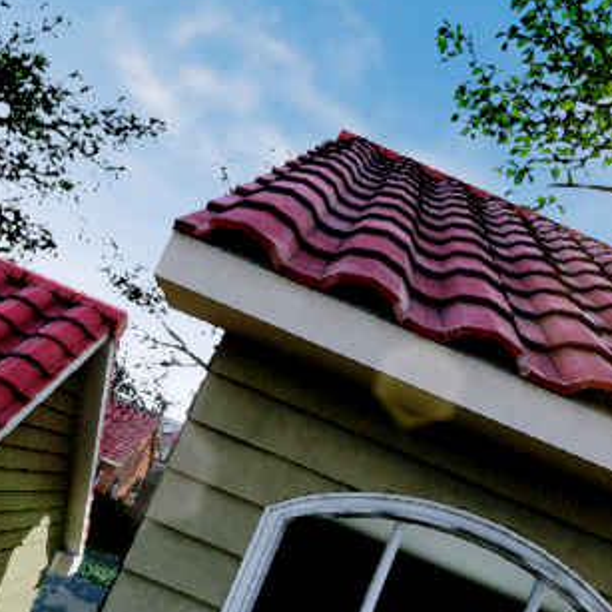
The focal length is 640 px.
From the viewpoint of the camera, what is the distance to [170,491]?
288 centimetres

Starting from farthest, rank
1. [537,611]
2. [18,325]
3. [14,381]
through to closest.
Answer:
[18,325] → [14,381] → [537,611]

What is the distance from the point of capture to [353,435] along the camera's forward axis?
3.01 metres

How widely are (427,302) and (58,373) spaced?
4306 millimetres

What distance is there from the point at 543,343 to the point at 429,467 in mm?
790

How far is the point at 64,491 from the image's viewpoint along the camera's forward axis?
8.62m

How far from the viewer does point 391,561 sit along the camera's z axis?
9.41 ft

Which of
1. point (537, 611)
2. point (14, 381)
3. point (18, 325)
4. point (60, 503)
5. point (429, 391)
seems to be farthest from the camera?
point (60, 503)

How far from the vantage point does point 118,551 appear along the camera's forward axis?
28.1m

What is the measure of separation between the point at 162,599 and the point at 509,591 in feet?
5.42

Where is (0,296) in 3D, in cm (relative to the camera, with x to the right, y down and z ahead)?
(-320, -6, 682)

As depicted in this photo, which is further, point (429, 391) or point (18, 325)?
point (18, 325)

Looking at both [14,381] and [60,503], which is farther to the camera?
[60,503]

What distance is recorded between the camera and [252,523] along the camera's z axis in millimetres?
2857

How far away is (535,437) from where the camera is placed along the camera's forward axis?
258cm

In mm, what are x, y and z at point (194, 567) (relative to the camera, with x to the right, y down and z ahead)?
(-517, 1210, 2781)

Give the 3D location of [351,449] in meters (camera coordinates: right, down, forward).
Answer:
(0.22, 0.70, 2.99)

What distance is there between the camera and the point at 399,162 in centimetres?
654

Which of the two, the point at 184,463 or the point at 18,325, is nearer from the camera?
the point at 184,463

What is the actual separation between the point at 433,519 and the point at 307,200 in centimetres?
177

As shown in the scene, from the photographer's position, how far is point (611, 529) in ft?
9.66

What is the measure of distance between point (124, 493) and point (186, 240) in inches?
1613

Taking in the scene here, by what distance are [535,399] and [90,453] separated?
6.97 meters
